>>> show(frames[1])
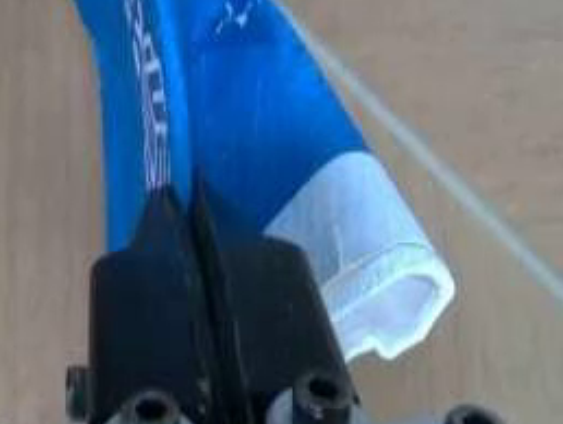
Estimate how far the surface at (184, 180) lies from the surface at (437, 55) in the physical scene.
108 millimeters
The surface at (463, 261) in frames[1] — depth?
195 millimeters
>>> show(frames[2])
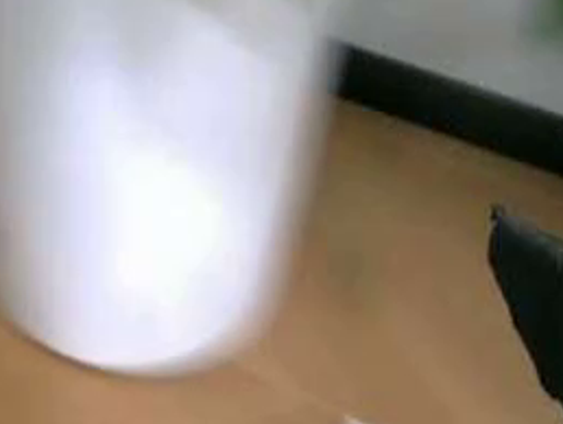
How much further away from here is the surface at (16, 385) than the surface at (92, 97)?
104 millimeters
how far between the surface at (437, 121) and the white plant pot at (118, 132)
589 millimeters
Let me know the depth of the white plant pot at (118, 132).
519 millimeters
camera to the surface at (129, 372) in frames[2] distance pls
648 millimeters
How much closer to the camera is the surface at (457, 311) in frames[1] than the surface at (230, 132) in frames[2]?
360 millimeters
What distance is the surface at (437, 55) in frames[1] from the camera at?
214 millimeters
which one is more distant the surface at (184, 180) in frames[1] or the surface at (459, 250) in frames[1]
The surface at (459, 250) in frames[1]
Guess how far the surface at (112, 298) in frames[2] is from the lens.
600 millimeters
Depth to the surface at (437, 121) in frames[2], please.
1009 millimeters
